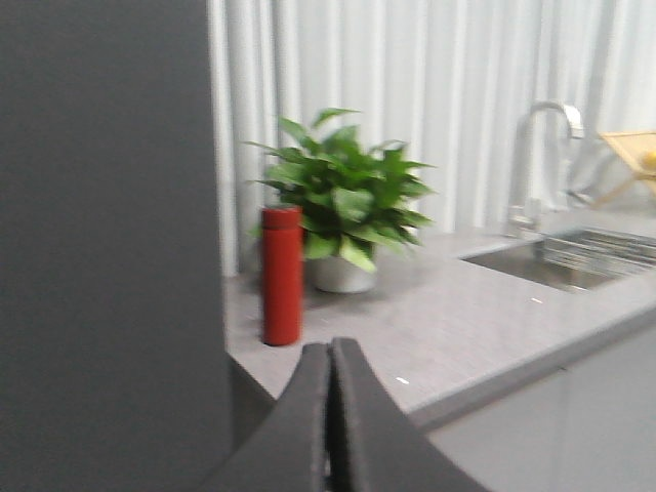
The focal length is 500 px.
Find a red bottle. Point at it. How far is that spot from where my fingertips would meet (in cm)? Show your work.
Where the fingertips would meet: at (334, 371), depth ≈ 11.7 cm
Red bottle: at (281, 275), depth ≈ 78.2 cm
Forward = object depth - fingertip depth = 78.2 - 11.7 = 66.5 cm
Right of the fingertips ≈ -8.0 cm
Down from the fingertips ≈ 3.0 cm
Total distance = sqrt(forward^2 + right^2 + down^2) = sqrt(66.5^2 + (-8.0)^2 + 3.0^2) = 67.0 cm
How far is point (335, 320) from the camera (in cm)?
91.0
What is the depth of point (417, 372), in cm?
72.2
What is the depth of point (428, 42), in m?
1.274
